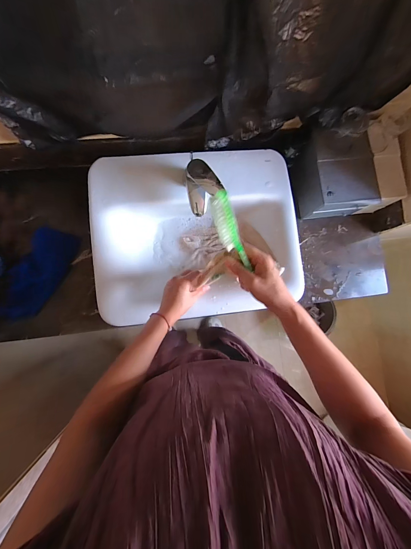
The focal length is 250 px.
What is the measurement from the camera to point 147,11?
0.353 meters

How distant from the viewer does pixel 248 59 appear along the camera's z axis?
0.430 metres

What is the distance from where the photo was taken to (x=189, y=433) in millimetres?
238

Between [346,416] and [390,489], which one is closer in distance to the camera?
[390,489]

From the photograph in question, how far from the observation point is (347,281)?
30.97 inches

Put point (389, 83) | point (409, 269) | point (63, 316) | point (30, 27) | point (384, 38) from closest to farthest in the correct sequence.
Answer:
point (30, 27), point (384, 38), point (389, 83), point (63, 316), point (409, 269)

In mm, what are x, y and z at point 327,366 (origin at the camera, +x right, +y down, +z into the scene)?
(184, 137, 378)

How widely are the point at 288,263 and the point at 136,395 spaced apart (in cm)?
49.1

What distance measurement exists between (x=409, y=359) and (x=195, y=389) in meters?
1.391

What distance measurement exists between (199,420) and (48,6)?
1.827 feet

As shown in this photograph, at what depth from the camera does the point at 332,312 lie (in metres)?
1.324

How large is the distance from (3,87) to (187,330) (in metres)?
1.125

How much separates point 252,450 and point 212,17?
0.551 metres

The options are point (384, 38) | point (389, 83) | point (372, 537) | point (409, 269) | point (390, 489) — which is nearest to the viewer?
point (372, 537)

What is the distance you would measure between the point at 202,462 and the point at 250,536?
56mm

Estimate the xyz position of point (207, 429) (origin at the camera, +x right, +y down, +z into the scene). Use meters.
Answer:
(0.002, 0.149, 0.242)

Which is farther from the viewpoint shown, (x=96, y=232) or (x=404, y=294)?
(x=404, y=294)

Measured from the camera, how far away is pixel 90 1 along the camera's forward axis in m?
0.338

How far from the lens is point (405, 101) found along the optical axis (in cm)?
65.8

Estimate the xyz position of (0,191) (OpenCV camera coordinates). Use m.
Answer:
(-0.577, -0.234, 0.708)

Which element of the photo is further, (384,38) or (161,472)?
(384,38)

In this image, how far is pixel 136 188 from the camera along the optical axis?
0.700 m

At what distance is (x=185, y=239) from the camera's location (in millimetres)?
757
